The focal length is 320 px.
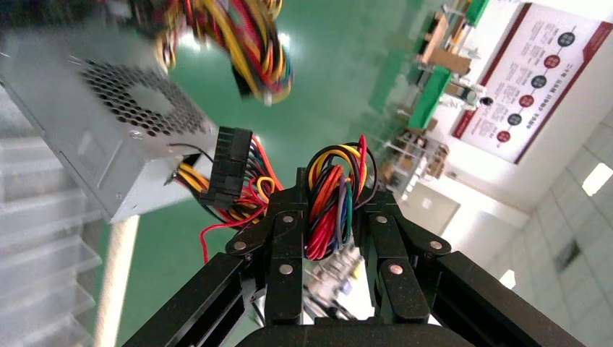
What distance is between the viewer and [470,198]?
34.305ft

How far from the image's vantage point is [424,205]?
11166 mm

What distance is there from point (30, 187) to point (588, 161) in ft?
35.33

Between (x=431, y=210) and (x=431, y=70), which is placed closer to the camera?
(x=431, y=70)

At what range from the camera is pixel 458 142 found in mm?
10543

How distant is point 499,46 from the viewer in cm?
947.1

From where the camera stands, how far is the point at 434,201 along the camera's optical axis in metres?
10.98

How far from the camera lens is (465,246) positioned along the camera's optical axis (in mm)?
10894

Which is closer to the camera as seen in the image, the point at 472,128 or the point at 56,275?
the point at 56,275

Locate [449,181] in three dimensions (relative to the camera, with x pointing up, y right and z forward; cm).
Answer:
(-16.0, 475.7, 1063.7)

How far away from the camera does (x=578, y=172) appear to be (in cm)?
821.9

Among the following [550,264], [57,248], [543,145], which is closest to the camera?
[57,248]

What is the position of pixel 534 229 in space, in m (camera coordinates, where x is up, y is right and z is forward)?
(-1.479, 6.369, 8.807)

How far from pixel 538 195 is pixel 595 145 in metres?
2.17

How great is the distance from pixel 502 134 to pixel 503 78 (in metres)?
1.71

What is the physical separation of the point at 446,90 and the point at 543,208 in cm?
468.7

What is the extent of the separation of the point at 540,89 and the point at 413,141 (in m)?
3.98

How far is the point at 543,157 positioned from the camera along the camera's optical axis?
9.53m

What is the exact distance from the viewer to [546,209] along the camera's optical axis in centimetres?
885.4

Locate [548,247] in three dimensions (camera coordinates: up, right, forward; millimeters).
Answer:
(-1686, 5728, 7461)

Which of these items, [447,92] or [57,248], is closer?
[57,248]

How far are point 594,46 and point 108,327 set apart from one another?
11.96 metres

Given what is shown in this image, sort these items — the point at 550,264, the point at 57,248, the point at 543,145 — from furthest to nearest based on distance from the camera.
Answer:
the point at 543,145 → the point at 550,264 → the point at 57,248
